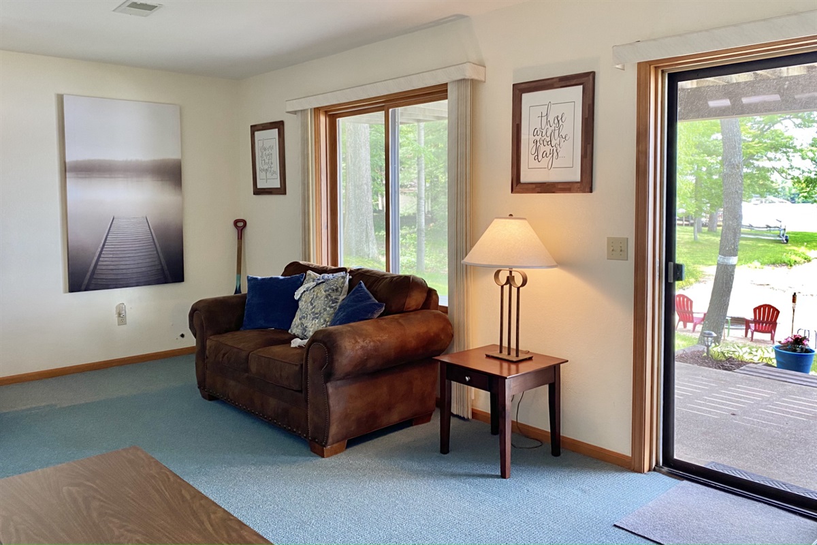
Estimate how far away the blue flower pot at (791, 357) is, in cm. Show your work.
Endpoints: (774, 355), (813, 359)
True span ≈ 17.3 cm
Span in pixels = √((813 − 774)² + (359 − 355)²) = 39 px
Focal length ≈ 650 px
Distance = focal length × true span ÷ span in pixels = 650 × 17.3 ÷ 39 = 288.3 cm
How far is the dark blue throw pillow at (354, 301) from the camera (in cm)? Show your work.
Endpoints: (330, 325), (367, 288)
True span ≈ 30.7 cm
Span in pixels = √((367 − 330)² + (325 − 288)²) = 52 px
Distance = focal length × true span ÷ span in pixels = 650 × 30.7 ÷ 52 = 383.8 cm
